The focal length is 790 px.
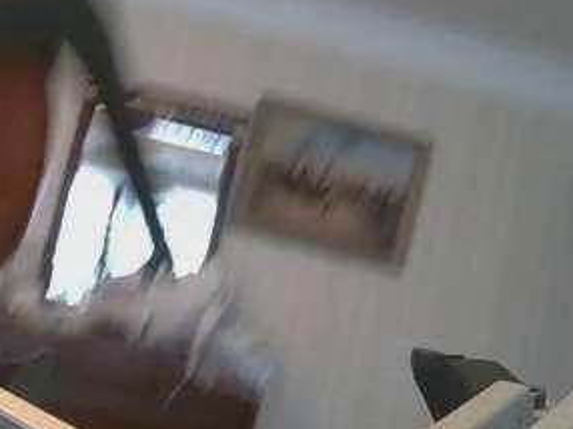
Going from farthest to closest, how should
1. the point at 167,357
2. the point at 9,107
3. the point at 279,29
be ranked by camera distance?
the point at 279,29 > the point at 167,357 > the point at 9,107

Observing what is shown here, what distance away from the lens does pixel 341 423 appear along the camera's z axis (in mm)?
3468

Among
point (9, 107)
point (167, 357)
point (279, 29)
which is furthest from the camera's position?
point (279, 29)

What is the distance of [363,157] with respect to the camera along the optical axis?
3.543 m

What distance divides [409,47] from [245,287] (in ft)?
4.319

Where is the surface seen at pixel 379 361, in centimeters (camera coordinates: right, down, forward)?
(39.2, 63.3, 350.7)

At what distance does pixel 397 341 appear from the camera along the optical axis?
3536 mm

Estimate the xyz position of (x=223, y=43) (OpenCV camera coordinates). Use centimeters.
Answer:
(-28.0, -75.2, 342.9)

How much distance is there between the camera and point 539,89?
3.766 metres

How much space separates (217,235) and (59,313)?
80.4 cm

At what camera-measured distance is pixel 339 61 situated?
11.644 feet

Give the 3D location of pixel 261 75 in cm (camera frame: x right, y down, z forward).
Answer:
(-11.5, -61.3, 346.2)

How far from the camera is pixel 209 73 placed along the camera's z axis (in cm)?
340.7

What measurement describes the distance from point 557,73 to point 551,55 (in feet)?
0.452

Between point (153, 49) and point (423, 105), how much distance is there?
1237mm

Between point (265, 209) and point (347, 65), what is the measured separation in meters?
0.752

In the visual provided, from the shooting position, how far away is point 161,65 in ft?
11.024

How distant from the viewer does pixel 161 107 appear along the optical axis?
3303 mm

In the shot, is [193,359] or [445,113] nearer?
[193,359]

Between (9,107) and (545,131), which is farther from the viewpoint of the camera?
(545,131)

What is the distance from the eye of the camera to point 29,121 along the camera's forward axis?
0.351m

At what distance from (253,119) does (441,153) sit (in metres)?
0.869

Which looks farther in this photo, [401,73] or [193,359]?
[401,73]
